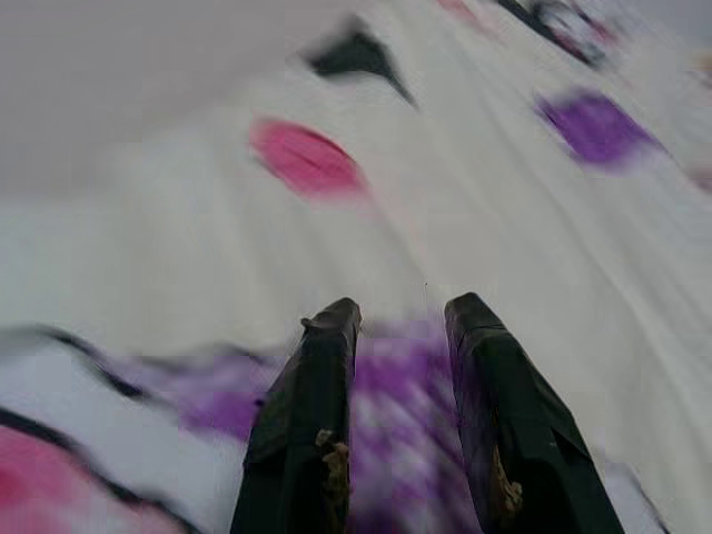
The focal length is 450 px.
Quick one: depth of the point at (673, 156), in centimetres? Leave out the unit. 38.6
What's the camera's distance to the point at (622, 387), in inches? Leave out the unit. 6.7
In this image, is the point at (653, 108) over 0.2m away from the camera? Yes.
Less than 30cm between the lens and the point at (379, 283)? Yes.
